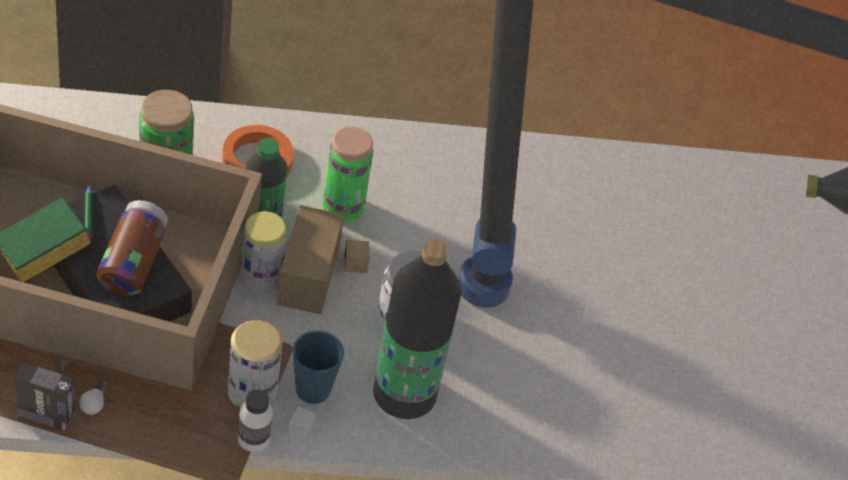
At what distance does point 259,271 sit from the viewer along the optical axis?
236.2cm

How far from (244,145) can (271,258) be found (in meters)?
0.294

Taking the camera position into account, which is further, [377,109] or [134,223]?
[377,109]

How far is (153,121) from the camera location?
95.18 inches

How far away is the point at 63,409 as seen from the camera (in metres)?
2.179

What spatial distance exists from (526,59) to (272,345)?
491 millimetres

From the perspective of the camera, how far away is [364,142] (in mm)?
2410

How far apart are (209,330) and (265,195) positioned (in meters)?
0.238

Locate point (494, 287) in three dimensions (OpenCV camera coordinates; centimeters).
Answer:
(10.0, 6.7, 241.8)

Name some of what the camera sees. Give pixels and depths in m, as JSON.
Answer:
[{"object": "cup", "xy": [316, 365], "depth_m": 2.306}, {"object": "box", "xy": [45, 396], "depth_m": 2.169}]

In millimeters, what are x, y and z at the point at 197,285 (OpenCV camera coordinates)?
(-318, 64, 2392)

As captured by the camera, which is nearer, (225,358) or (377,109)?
(225,358)

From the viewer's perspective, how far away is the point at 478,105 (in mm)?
4010

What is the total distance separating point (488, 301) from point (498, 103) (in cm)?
37.8

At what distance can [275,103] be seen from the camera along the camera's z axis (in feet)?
12.890

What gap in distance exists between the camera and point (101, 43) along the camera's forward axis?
3.441 meters

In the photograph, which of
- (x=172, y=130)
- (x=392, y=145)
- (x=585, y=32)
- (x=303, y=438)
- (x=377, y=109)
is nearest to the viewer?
(x=303, y=438)

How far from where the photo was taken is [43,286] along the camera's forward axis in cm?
235.7
